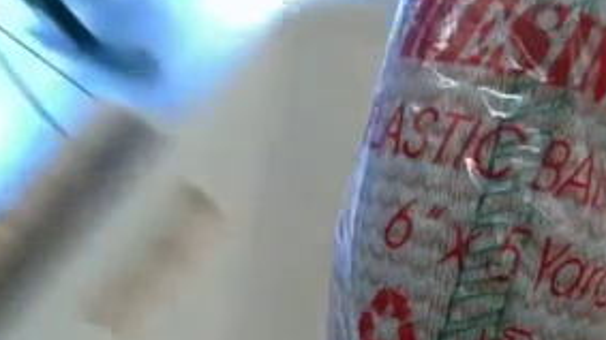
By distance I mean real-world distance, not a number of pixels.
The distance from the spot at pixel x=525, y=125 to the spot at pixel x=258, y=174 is 299 mm.
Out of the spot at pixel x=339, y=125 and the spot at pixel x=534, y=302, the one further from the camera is the spot at pixel x=339, y=125.
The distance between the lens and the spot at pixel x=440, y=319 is 83 mm.
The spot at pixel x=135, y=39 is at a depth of 2501 mm.
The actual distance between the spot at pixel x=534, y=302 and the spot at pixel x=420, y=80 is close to 31 mm.
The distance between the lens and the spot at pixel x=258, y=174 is 377 mm.
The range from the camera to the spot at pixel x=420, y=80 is 89 mm.
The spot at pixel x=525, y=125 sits 82 mm from the camera.
